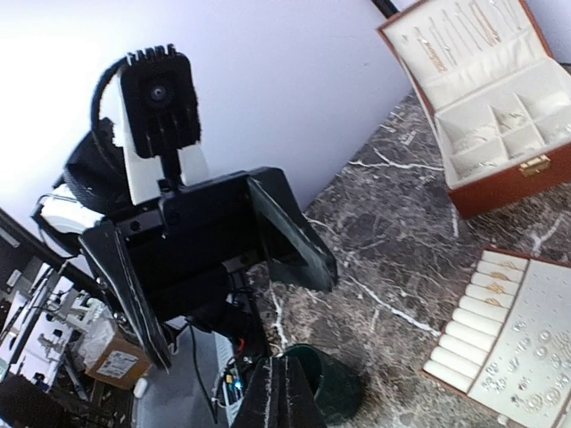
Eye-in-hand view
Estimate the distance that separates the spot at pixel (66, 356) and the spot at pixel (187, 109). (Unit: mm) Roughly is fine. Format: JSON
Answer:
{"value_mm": 4034}
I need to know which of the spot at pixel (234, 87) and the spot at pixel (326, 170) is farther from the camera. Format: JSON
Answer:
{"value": "spot at pixel (326, 170)"}
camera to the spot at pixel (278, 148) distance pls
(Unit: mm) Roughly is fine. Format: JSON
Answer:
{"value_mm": 684}
